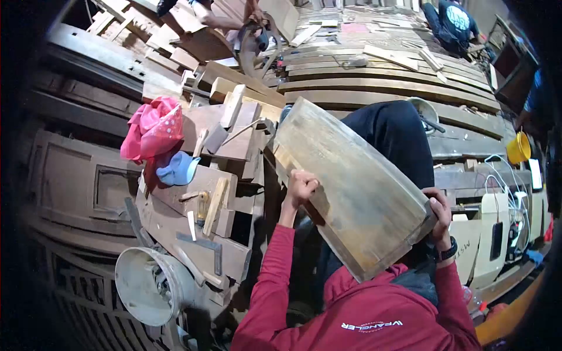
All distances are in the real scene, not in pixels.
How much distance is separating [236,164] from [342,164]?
1.415ft

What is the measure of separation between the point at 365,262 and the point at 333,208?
170 millimetres

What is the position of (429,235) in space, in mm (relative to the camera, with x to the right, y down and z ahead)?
(370, 164, 335)

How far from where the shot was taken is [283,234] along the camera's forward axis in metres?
0.475

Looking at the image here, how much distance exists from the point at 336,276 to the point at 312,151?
371 mm

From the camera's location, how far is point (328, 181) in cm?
48.4

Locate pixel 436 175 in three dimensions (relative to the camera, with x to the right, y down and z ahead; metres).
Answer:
(0.699, 0.013, 0.623)

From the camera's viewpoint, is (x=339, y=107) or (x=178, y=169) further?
(x=339, y=107)

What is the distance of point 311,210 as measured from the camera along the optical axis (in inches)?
20.36

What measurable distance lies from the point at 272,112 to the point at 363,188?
30.92 inches

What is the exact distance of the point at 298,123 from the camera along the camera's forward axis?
58.4cm

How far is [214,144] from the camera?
2.071ft

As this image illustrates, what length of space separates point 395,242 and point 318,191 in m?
0.258

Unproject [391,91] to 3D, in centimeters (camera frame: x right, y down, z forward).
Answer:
(78.0, -60.4, 107.1)

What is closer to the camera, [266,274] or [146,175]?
[266,274]

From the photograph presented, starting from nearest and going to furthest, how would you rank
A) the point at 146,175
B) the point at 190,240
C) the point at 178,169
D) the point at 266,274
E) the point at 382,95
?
1. the point at 266,274
2. the point at 190,240
3. the point at 178,169
4. the point at 146,175
5. the point at 382,95

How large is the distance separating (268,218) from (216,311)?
532mm

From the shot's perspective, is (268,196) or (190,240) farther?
(268,196)

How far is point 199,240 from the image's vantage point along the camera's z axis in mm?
561

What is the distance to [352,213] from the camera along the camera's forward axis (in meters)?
0.418

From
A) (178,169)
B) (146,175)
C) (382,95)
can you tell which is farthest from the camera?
(382,95)

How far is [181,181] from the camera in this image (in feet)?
2.111

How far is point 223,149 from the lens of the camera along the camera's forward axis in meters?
0.615
